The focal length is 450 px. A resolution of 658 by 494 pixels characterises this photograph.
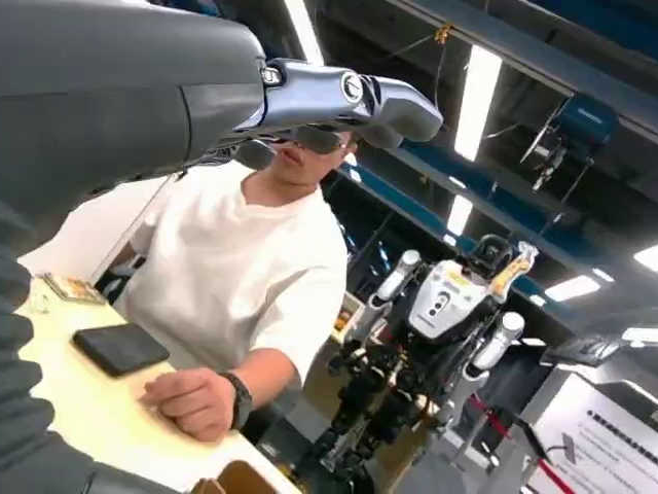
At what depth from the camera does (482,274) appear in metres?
2.089

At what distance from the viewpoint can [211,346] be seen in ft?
2.879

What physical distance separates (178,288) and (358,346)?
1.528 m

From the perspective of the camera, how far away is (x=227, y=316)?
2.865 ft

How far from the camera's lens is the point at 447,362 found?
6.463 feet

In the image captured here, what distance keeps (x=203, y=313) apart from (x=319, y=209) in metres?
0.325

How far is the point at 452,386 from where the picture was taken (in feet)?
6.203

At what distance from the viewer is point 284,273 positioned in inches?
35.20

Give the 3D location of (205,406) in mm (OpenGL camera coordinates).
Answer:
(-147, -188, -525)

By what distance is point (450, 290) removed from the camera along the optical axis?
2.011 m

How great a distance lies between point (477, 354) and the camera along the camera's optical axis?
187.6 centimetres

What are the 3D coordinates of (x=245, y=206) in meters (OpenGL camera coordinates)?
(-0.178, 0.086, -0.948)

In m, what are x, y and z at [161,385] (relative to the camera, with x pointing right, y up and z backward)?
(-0.195, -0.161, -0.516)

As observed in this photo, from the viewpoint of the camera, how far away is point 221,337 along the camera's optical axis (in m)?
0.872
